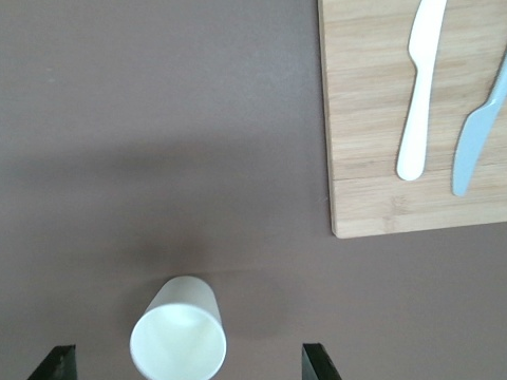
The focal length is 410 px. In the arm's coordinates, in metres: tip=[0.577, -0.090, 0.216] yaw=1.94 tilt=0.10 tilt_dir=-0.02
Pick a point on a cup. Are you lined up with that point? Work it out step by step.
Cup: at (179, 344)
Spot straight below the gripper: (211, 216)
Error right in the picture ≈ -0.031 m
Error up in the picture ≈ -0.114 m
Picture right, in the arm's axes = (cos(yaw), sin(yaw)) = (cos(1.94), sin(1.94)) = (-0.361, 0.933)
Picture up, in the arm's axes = (-sin(yaw), cos(yaw)) = (-0.933, -0.361)
Move = error right × picture right + error up × picture up = -0.031 × (-0.361, 0.933) + (-0.114) × (-0.933, -0.361) = (0.118, 0.012) m
New position = tip + move = (0.577, -0.090) + (0.118, 0.012) = (0.695, -0.078) m
Length of the move = √(0.118² + 0.012²) = 0.119 m
Lined up (within 0.02 m)? 0.119 ≥ 0.02, so no
